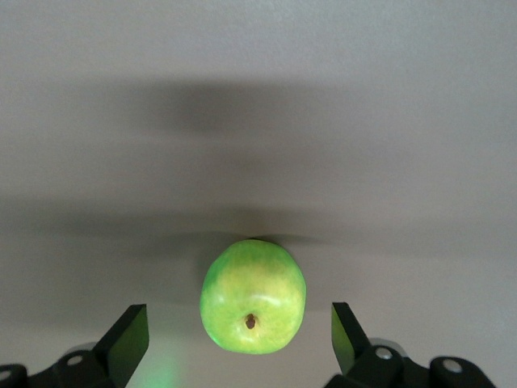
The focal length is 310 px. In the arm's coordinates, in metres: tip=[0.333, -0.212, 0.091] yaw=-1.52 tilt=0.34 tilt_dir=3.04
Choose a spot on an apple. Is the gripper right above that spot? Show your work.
Apple: at (254, 295)
Where the gripper would land: (252, 216)
Offset right in the picture ≈ 0.006 m
Offset up in the picture ≈ -0.026 m
Picture right, in the arm's axes = (cos(yaw), sin(yaw)) = (cos(-1.52), sin(-1.52)) = (0.051, -0.999)
Picture up, in the arm's axes = (-sin(yaw), cos(yaw)) = (0.999, 0.051)
Move = offset right · picture right + offset up · picture up = 0.006 · (0.051, -0.999) + (-0.026) · (0.999, 0.051) = (-0.026, -0.007) m
Target = tip + move = (0.333, -0.212) + (-0.026, -0.007) = (0.307, -0.219) m
Distance to move = √((-0.026)² + (-0.007)²) = 0.027 m
Lined up (within 0.02 m)? 0.027 ≥ 0.02, so no
